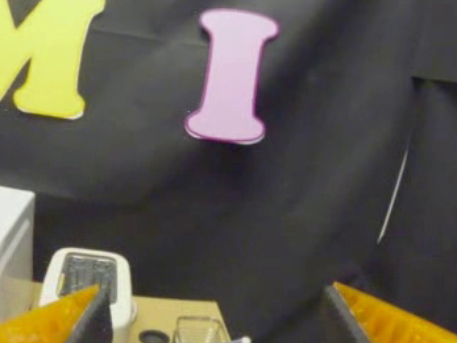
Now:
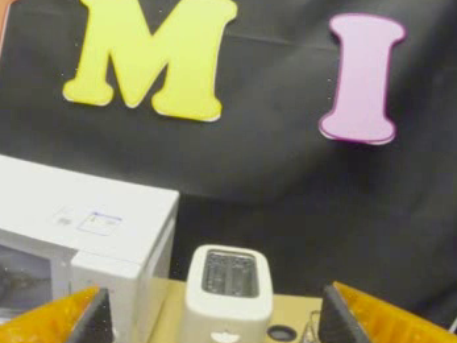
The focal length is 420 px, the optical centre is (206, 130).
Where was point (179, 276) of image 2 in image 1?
[39, 280]
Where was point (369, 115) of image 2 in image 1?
[238, 114]
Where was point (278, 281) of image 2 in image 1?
[140, 285]
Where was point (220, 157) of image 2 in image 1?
[82, 156]
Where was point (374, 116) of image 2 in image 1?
[243, 115]
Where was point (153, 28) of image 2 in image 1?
[18, 21]
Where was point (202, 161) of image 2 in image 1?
[63, 161]
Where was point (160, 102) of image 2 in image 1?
[21, 98]
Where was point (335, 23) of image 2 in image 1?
[205, 18]
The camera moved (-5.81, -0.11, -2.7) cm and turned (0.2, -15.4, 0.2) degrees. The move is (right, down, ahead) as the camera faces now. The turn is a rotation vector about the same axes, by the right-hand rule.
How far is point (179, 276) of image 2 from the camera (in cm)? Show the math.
In image 1: (39, 280)
Lens distortion: too large to triangulate
Estimated depth ≈ 91.7 cm
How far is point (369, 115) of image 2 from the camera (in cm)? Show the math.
In image 1: (238, 114)
Lens distortion: too large to triangulate
Estimated depth ≈ 87.1 cm
